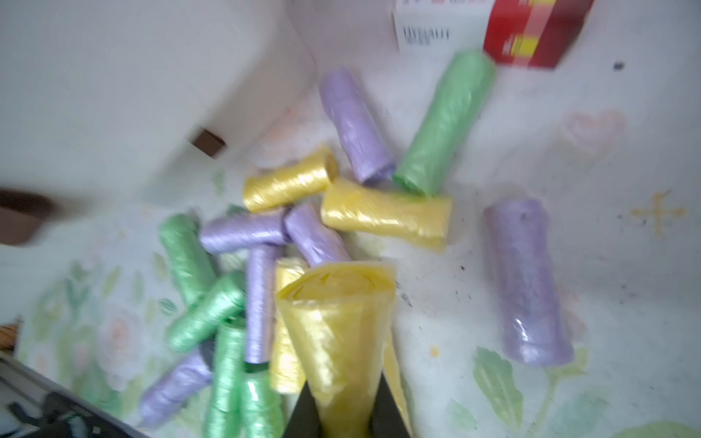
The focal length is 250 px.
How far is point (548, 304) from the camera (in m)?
0.16
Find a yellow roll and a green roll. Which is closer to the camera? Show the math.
Yellow roll: pixel (290, 183), depth ≈ 23.4 cm
Green roll: pixel (463, 88), depth ≈ 18.5 cm
Depths: 18.5 < 23.4
Answer: green roll
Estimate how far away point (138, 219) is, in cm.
35.8
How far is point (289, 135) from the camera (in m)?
0.28
